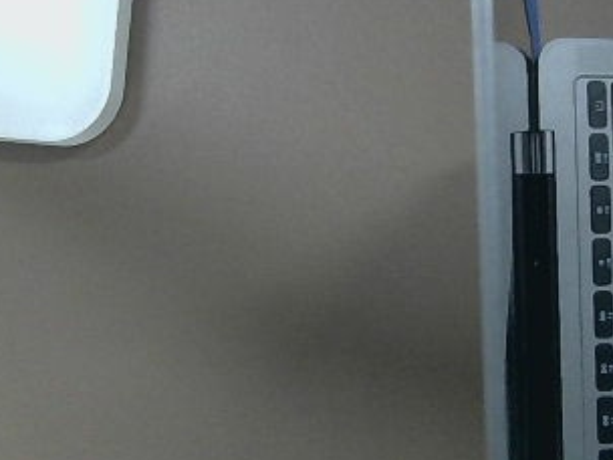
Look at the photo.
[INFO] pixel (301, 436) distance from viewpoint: 41.8 centimeters.
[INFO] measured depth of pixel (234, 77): 43.5 centimeters.
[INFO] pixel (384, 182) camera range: 41.5 centimeters.
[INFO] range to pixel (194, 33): 44.1 centimeters.
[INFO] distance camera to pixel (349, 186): 41.9 centimeters.
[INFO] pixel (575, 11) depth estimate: 39.8 centimeters.
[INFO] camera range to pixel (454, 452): 40.0 centimeters.
